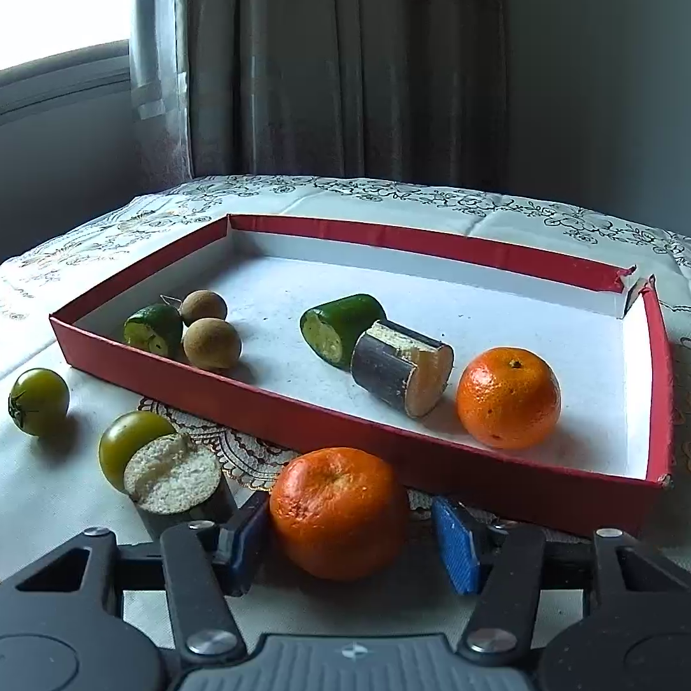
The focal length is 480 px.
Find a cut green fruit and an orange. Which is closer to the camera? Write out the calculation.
Cut green fruit: at (330, 327), depth ≈ 22.0 cm
Orange: at (337, 502), depth ≈ 13.3 cm
Depths: 13.3 < 22.0
Closer: orange
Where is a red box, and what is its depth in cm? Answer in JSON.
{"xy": [521, 488], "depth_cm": 14.6}
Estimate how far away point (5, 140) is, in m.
0.60
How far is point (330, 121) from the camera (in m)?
0.78
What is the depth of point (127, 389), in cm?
22.8
